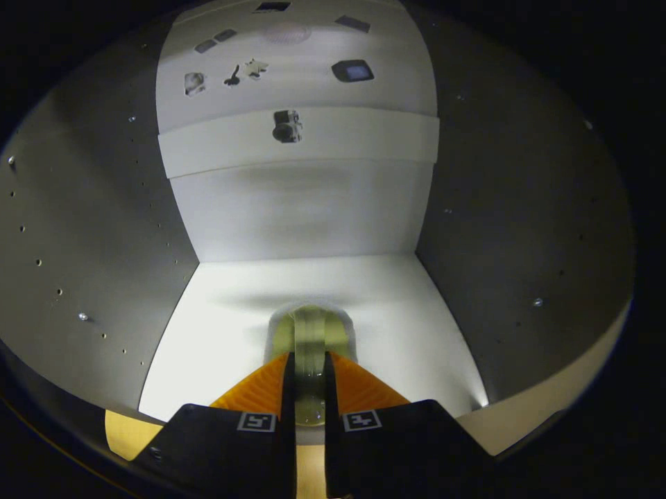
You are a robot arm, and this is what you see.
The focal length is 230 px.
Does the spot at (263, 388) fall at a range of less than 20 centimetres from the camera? Yes.
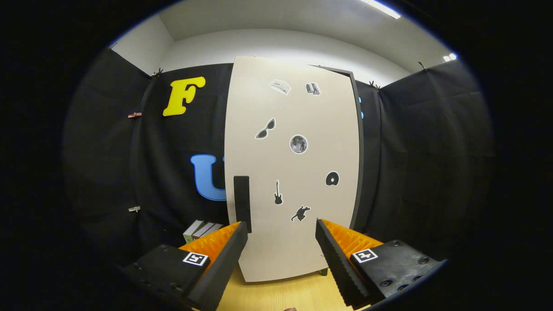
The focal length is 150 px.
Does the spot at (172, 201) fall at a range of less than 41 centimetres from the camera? No.
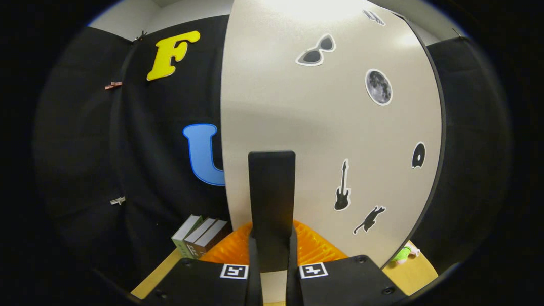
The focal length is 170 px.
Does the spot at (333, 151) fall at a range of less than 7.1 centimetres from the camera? No.
